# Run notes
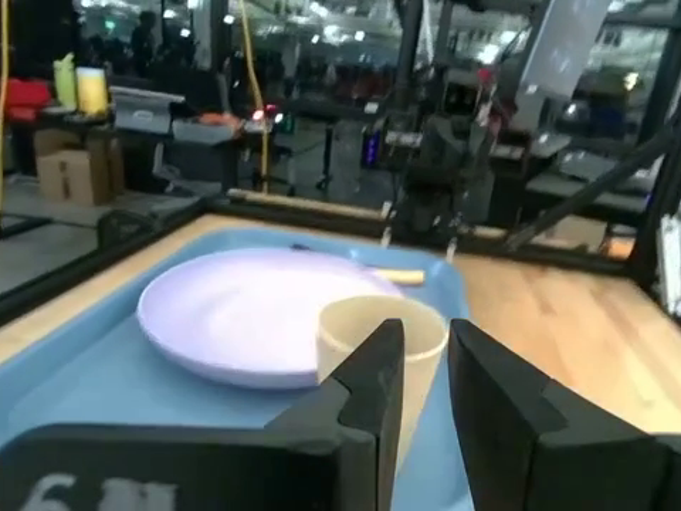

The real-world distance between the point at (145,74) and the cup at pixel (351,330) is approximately 2.7 m.
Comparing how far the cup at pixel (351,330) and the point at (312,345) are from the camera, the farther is the point at (312,345).
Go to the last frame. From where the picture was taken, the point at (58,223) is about 3.9 m away.
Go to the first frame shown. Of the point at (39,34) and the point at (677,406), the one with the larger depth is the point at (39,34).
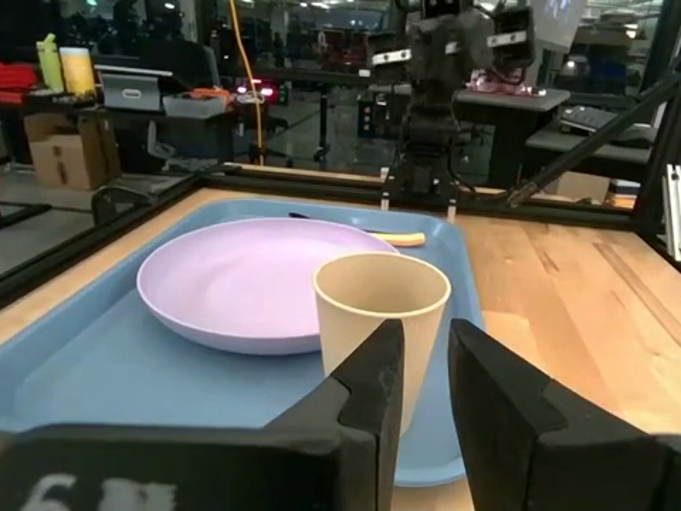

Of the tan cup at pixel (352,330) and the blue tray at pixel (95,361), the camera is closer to the tan cup.
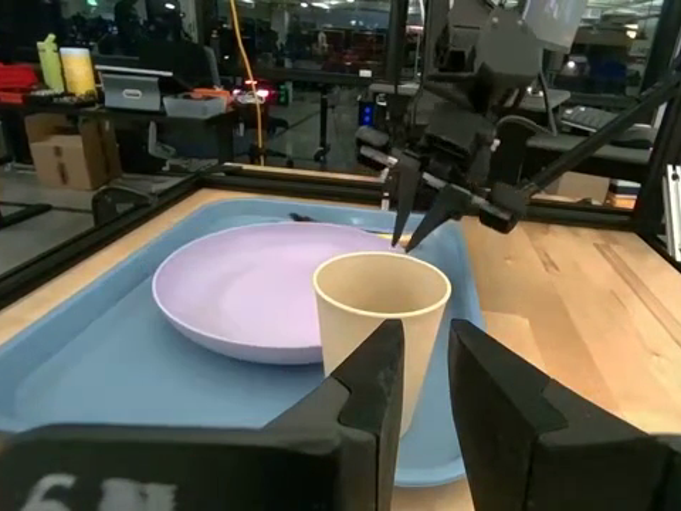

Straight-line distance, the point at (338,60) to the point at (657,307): 3.5 m.
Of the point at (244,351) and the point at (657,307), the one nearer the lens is the point at (244,351).
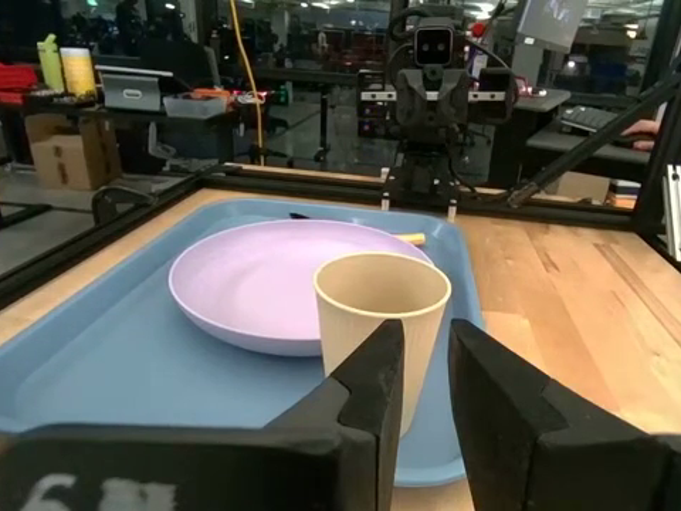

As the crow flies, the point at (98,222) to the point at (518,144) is 1.0 m.
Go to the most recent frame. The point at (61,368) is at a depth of 0.4 m.
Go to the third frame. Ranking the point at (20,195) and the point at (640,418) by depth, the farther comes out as the point at (20,195).
